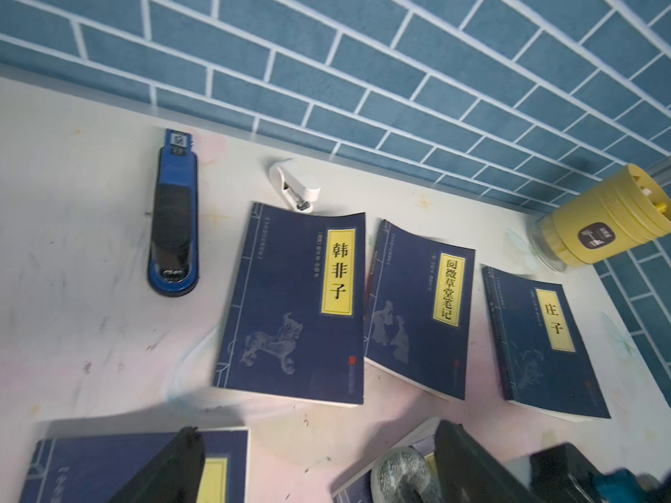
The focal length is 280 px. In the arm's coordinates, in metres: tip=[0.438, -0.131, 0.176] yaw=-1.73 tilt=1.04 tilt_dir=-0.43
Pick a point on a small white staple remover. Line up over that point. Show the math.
Small white staple remover: at (293, 187)
Where the gripper would land: (248, 434)
Gap right in the picture ≈ 0.026 m
Gap up in the picture ≈ 0.225 m
Picture right, in the arm's axes = (cos(yaw), sin(yaw)) = (cos(-1.73), sin(-1.73)) = (-0.159, -0.987)
Picture up, in the arm's axes = (-sin(yaw), cos(yaw)) = (0.987, -0.159)
Move = gap right · picture right + gap up · picture up = 0.026 · (-0.159, -0.987) + 0.225 · (0.987, -0.159) = (0.218, -0.061) m
Goal = tip + move = (0.438, -0.131) + (0.218, -0.061) = (0.656, -0.192) m
Distance to move = √(0.218² + (-0.061)²) = 0.226 m
Already lined up (within 0.02 m)? 0.226 ≥ 0.02, so no
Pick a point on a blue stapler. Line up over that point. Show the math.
Blue stapler: at (175, 218)
Where the gripper would land: (248, 434)
Gap right in the picture ≈ -0.074 m
Gap up in the picture ≈ 0.133 m
Picture right, in the arm's axes = (cos(yaw), sin(yaw)) = (cos(-1.73), sin(-1.73)) = (-0.159, -0.987)
Picture up, in the arm's axes = (-sin(yaw), cos(yaw)) = (0.987, -0.159)
Move = gap right · picture right + gap up · picture up = -0.074 · (-0.159, -0.987) + 0.133 · (0.987, -0.159) = (0.143, 0.052) m
Goal = tip + move = (0.438, -0.131) + (0.143, 0.052) = (0.581, -0.079) m
Distance to move = √(0.143² + 0.052²) = 0.152 m
Already lined up (within 0.02 m)? 0.152 ≥ 0.02, so no
